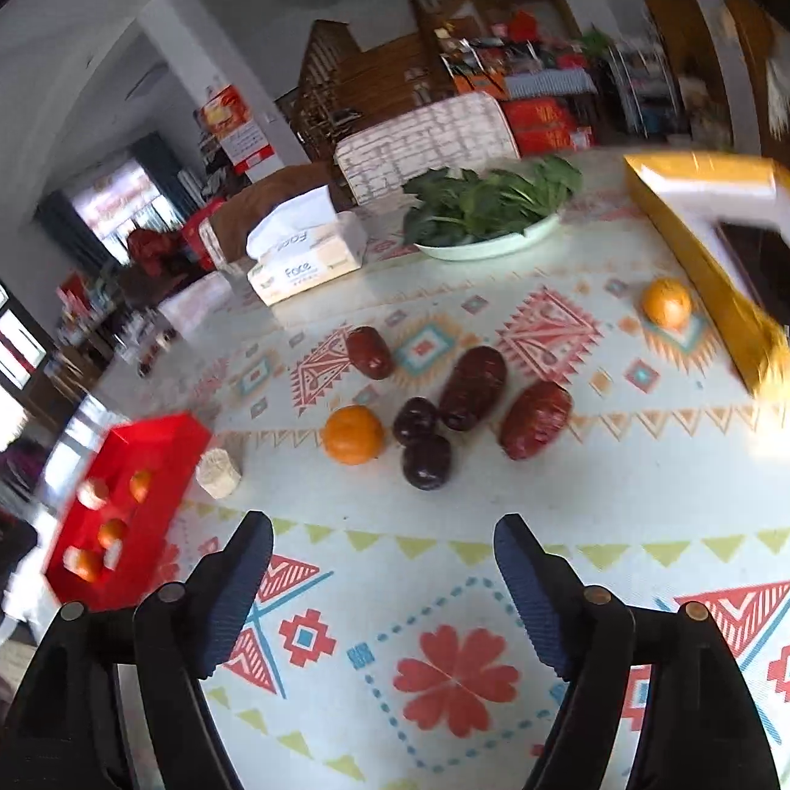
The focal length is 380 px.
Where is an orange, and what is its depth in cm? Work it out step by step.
Position in the image: (352, 433)
Edges: (324, 446), (380, 424)
Span in pixels = sqrt((380 - 324)^2 + (446 - 424)^2) = 60 px
Actual span ≈ 3.5 cm
Distance from the camera = focal length * actual span / span in pixels = 380 * 3.5 / 60 = 22.2 cm
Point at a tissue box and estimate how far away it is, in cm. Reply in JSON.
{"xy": [318, 255], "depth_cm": 39.8}
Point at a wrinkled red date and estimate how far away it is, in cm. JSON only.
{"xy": [534, 419], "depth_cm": 16.9}
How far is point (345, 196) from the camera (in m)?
0.83
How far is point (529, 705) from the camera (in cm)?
10.9
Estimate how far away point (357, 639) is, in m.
0.16
